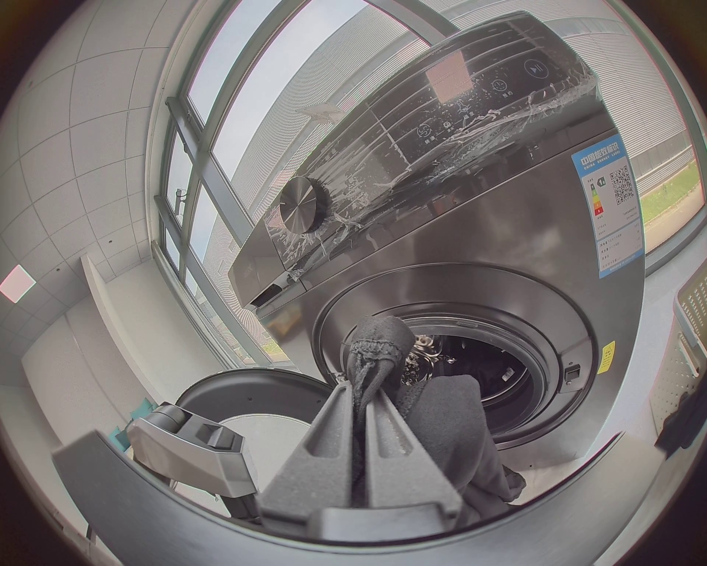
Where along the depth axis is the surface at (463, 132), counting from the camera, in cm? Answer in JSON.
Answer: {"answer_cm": 10.0}
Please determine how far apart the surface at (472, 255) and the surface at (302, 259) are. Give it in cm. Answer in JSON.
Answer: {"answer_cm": 18.0}
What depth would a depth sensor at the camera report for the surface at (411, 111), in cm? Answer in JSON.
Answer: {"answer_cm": 11.2}
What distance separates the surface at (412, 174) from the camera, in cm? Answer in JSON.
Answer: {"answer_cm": 13.0}
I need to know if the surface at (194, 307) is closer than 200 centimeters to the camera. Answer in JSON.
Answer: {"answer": false}
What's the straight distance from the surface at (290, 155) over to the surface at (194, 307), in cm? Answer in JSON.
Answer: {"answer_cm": 330.5}
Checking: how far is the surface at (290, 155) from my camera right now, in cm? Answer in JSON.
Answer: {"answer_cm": 88.4}
